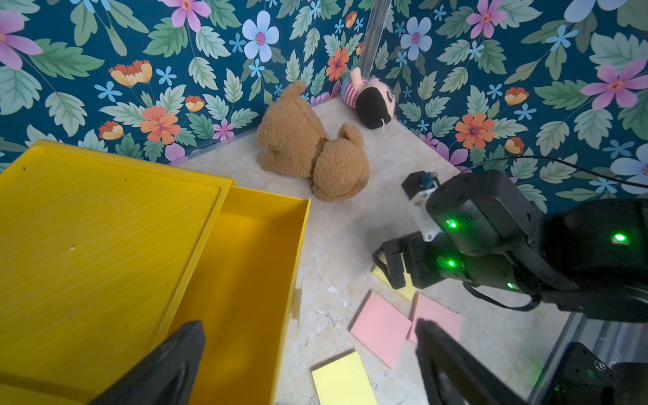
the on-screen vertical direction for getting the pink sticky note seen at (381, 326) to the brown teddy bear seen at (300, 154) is up
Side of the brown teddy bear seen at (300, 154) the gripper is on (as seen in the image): right
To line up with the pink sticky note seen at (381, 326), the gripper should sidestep right.
